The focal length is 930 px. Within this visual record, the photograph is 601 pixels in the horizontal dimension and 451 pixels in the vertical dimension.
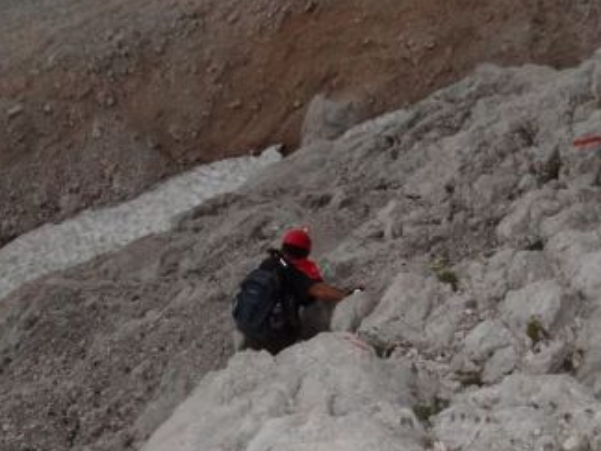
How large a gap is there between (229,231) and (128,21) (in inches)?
359

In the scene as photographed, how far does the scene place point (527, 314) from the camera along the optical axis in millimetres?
9198

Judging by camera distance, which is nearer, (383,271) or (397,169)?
(383,271)

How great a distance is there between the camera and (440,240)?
11808 millimetres

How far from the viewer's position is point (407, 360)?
9.23 metres

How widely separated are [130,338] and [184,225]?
4203 mm

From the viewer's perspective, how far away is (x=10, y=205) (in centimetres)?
2085

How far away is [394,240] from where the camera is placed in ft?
40.6

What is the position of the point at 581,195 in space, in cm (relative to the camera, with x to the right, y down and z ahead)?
(332, -35, 1097)

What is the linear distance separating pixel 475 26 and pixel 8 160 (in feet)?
35.5

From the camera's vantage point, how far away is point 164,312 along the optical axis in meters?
13.5

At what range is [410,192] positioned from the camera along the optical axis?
1356 centimetres

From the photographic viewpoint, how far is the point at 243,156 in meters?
21.2

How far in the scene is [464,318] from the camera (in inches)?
382

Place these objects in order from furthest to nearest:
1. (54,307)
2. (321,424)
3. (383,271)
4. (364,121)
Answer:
(364,121) → (54,307) → (383,271) → (321,424)

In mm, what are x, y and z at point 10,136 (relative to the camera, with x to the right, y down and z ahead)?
(-6513, -1972, 21483)

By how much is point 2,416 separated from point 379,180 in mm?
6815

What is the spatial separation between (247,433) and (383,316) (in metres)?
2.36

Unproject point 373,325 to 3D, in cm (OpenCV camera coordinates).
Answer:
(80, 109, 1008)

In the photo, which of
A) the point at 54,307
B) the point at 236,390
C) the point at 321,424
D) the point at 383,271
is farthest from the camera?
the point at 54,307

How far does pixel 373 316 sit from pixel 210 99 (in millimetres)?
12393

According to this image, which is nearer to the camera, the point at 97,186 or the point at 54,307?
the point at 54,307

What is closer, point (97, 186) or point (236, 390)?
point (236, 390)
